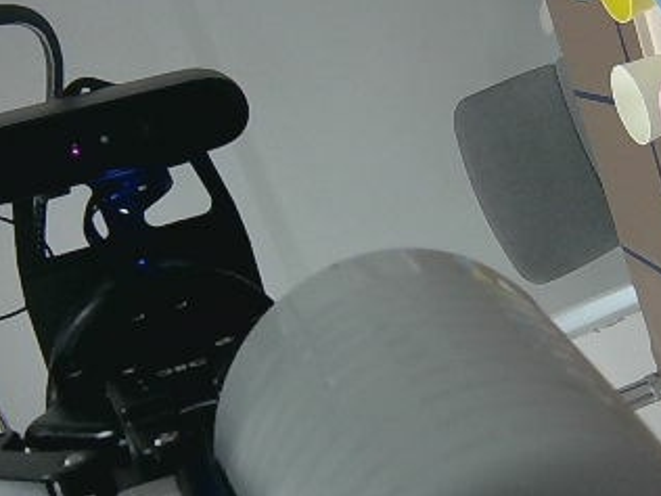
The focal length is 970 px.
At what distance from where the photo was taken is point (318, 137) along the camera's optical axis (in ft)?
7.459

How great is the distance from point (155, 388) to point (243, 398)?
0.321 feet

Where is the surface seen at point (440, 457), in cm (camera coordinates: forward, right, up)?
(11.3, 1.3, -2.5)

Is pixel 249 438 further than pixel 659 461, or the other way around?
pixel 249 438

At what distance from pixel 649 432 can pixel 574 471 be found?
20mm

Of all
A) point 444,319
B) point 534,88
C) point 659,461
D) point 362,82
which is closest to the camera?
point 659,461

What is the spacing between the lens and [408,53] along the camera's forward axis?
7.291 feet

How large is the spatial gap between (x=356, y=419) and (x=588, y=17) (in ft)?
3.579

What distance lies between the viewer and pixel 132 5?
218.7 cm

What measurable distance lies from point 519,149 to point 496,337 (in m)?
1.863

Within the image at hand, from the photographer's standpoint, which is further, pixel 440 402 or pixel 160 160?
pixel 160 160

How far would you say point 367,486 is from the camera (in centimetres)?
11.8

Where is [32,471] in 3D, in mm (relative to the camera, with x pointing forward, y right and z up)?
(212, -64, -48)

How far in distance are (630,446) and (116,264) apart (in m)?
0.191

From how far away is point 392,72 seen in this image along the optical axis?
2.234 m

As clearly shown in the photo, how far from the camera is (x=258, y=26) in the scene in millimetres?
2203

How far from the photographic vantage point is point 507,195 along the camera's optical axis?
1.980 meters

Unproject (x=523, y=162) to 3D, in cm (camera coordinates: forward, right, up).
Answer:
(195.0, 39.4, 17.5)

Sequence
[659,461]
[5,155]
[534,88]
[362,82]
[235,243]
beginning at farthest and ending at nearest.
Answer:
[362,82] > [534,88] > [235,243] > [5,155] > [659,461]

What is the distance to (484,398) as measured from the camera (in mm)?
119

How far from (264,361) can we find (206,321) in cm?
11.9

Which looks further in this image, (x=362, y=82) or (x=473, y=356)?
(x=362, y=82)

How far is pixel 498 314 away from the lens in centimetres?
14.0
